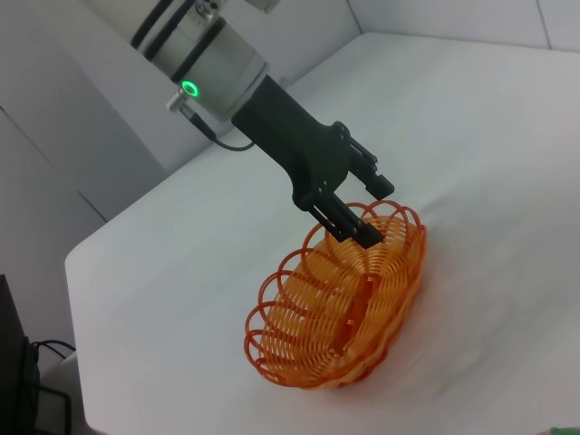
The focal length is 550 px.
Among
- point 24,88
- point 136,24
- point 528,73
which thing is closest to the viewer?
point 136,24

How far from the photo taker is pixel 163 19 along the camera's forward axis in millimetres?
387

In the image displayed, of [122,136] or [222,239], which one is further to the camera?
[122,136]

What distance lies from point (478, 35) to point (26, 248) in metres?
1.297

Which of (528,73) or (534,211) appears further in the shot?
(528,73)

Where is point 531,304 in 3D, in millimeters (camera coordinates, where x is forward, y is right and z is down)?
(434, 184, 68)

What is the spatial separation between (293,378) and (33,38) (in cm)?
119.7

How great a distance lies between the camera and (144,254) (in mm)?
835

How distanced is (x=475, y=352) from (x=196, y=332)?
0.323 meters

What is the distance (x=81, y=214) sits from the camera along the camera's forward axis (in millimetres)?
1559

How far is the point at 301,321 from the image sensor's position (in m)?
0.522

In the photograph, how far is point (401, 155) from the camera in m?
0.673

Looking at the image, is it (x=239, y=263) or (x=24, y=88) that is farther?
(x=24, y=88)

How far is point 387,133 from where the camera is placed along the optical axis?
2.390 feet

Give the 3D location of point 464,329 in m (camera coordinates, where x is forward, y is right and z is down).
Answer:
(0.449, 0.137, 0.090)

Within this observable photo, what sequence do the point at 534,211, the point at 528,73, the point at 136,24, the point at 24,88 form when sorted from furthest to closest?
1. the point at 24,88
2. the point at 528,73
3. the point at 534,211
4. the point at 136,24

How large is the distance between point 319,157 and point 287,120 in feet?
0.127

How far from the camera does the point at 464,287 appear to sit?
0.479 m

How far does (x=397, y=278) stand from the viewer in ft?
1.607

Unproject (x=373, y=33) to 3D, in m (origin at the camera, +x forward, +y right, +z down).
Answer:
(1.031, 0.145, -0.345)

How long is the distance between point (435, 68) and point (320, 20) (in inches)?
12.63

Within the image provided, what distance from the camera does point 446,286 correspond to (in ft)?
1.608

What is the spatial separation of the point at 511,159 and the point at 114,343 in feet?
1.689
